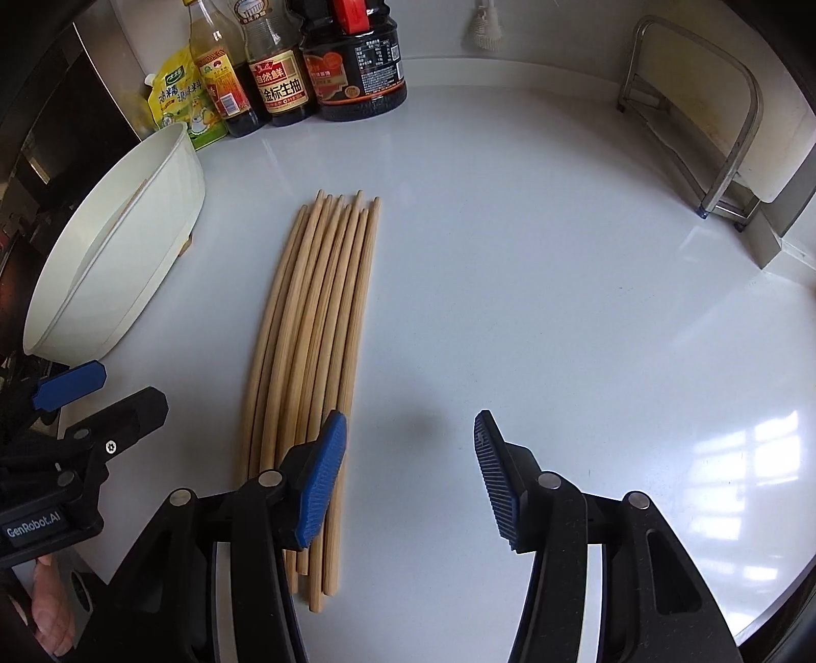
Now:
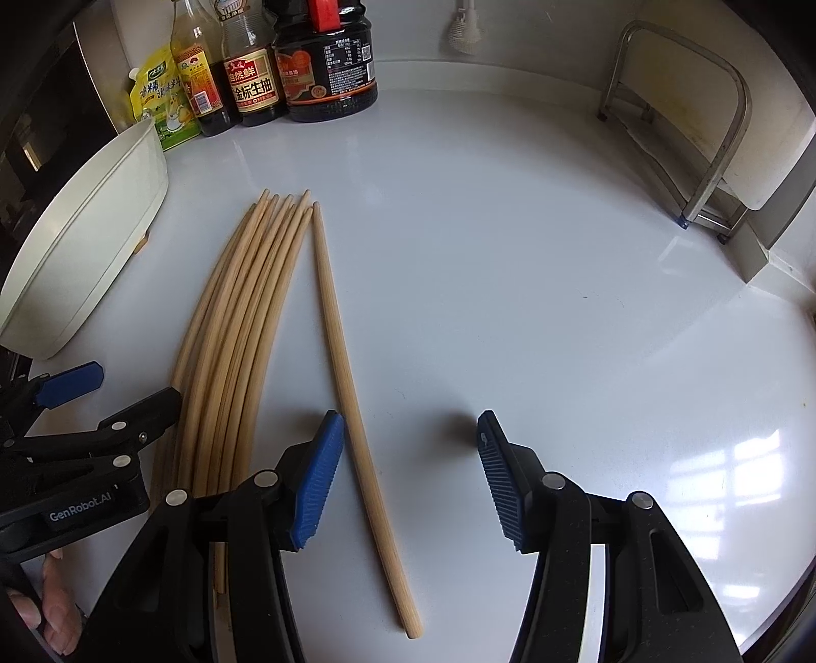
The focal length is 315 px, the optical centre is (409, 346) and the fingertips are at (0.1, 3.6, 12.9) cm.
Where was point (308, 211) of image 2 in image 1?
[365, 211]
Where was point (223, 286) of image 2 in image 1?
[293, 284]
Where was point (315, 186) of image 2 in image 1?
[366, 186]
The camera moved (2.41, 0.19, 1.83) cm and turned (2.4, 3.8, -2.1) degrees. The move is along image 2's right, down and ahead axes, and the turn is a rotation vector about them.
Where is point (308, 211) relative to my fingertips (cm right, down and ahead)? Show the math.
Match in image 1: (365, 211)
Lens distortion: too large to triangulate
Depth ≈ 17.9 cm
Right of the camera ≈ -6.4 cm
Down from the camera ≈ -8.6 cm
From the fingertips = (right, down, depth) − fingertips = (-6.4, -8.6, 17.9) − (0.1, 3.6, 12.9) = (-6.5, -12.2, 5.0) cm
Is that point where the fingertips would close? no
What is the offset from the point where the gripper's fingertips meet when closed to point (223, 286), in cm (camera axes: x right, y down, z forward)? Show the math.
Match in image 1: (293, 284)
Lens distortion: too large to triangulate
Depth ≈ 15.0 cm
Right of the camera ≈ -10.3 cm
Down from the camera ≈ -3.3 cm
From the fingertips = (right, down, depth) − fingertips = (-10.3, -3.3, 15.0) − (0.1, 3.6, 12.9) = (-10.4, -6.9, 2.1) cm
Is that point where the fingertips would close? no
